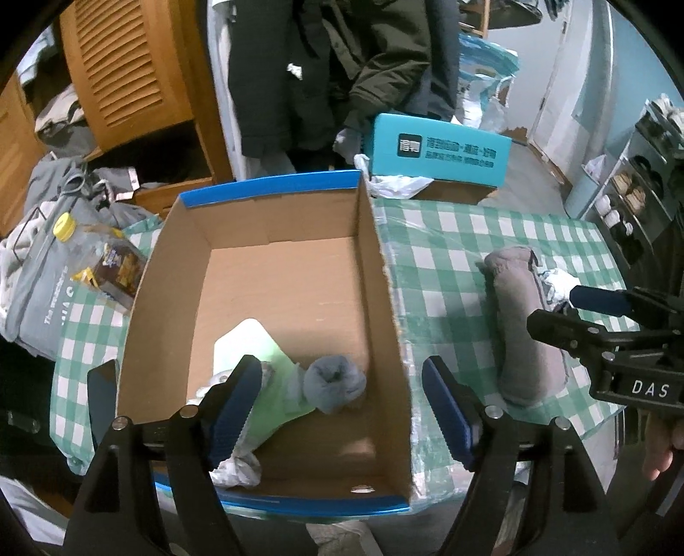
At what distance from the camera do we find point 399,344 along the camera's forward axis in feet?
0.540

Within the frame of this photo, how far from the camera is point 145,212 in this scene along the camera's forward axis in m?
0.698

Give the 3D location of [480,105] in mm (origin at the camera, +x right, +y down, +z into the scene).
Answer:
(328, -427, 438)

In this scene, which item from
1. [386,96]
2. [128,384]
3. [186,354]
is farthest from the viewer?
[386,96]

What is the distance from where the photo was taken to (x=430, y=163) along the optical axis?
49.2 centimetres

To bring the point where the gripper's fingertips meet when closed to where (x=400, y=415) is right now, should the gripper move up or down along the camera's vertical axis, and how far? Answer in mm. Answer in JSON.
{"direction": "down", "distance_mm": 52}

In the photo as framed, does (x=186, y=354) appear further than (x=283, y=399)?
Yes

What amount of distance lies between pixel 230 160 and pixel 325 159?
0.338 meters

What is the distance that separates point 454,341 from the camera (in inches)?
11.24

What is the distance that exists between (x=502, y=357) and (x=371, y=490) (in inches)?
9.01

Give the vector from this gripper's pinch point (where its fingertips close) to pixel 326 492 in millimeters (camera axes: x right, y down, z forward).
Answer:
(-11, 123, 28)

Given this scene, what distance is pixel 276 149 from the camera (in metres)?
0.498

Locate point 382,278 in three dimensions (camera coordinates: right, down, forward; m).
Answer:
(0.033, -0.008, 0.205)

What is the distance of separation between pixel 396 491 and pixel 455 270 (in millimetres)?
285

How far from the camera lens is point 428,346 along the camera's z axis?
0.275m

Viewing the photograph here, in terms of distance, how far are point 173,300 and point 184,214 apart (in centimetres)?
10.7

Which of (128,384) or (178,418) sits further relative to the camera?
(128,384)

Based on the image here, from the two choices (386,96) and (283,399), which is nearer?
(283,399)

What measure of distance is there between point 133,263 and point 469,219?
1.612 feet

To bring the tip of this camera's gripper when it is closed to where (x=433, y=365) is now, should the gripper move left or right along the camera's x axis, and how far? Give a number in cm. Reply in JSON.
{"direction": "right", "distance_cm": 3.9}

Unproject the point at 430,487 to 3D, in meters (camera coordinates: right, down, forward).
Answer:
(0.088, 0.196, 0.193)

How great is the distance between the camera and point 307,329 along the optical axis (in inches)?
11.55

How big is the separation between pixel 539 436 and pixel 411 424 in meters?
0.089

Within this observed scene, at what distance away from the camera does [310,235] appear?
1.140ft

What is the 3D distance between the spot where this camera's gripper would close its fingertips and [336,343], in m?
0.156

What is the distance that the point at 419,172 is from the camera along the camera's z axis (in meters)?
0.505

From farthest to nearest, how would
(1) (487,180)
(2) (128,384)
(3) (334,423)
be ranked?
(1) (487,180)
(3) (334,423)
(2) (128,384)
